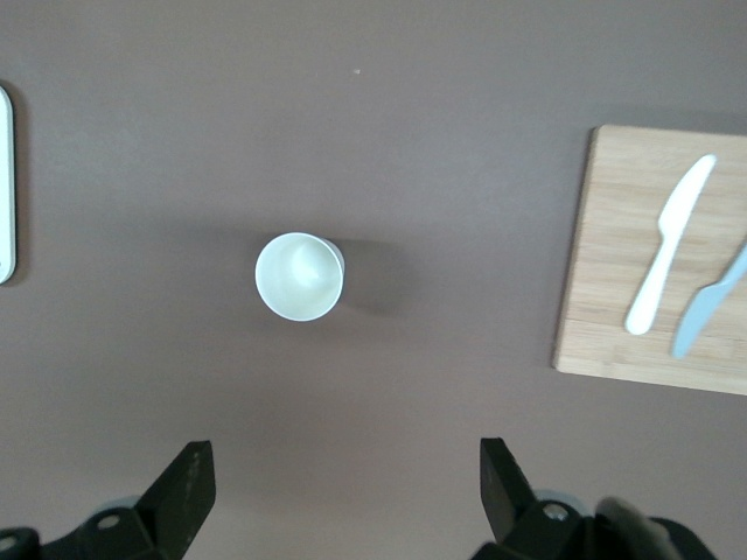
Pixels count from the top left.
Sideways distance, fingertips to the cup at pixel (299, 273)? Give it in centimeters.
6.4cm to the left
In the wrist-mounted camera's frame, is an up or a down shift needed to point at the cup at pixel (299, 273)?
up
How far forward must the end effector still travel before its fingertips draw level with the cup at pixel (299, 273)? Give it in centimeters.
around 29.7cm
